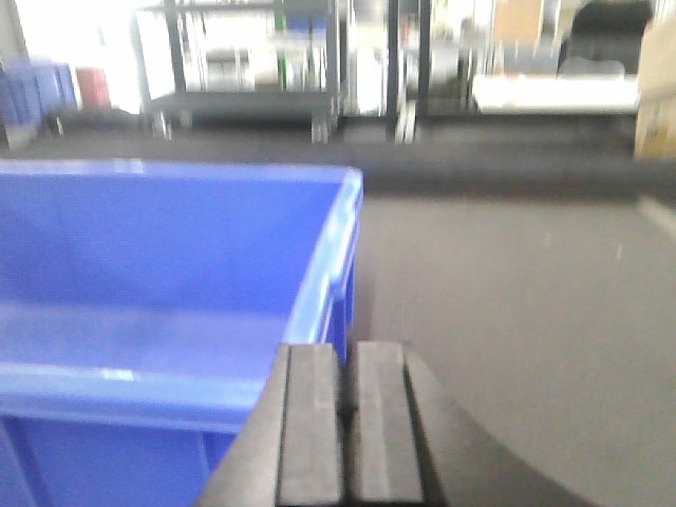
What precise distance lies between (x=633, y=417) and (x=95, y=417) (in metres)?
0.418

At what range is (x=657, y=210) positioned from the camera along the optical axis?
0.876 meters

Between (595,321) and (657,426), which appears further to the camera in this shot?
(595,321)

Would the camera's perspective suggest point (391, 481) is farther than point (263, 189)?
No

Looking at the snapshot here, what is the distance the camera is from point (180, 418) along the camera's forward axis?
244 mm

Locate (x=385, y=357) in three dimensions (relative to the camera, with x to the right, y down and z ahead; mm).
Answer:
(9, 24, 104)

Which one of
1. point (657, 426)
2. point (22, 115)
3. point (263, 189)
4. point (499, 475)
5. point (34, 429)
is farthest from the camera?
point (22, 115)

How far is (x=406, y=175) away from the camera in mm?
973

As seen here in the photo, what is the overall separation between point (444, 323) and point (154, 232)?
1.112 feet

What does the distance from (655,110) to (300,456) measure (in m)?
1.147

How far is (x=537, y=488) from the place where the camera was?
0.067 meters

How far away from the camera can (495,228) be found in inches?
32.73

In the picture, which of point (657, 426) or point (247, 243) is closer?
point (657, 426)

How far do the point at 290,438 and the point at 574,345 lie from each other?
1.739 feet

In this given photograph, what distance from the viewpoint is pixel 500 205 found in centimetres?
91.7

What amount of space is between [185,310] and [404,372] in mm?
551

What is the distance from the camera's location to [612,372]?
1.646 ft

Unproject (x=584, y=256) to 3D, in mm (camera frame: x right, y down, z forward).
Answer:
(344, 27, 734)

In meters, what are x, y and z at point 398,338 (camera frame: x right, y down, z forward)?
(0.066, 0.110, 0.563)

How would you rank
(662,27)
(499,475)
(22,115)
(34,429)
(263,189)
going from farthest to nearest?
(22,115)
(662,27)
(263,189)
(34,429)
(499,475)

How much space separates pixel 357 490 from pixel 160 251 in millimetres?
558

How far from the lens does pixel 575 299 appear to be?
62.8cm

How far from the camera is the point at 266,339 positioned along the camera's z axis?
55.9cm
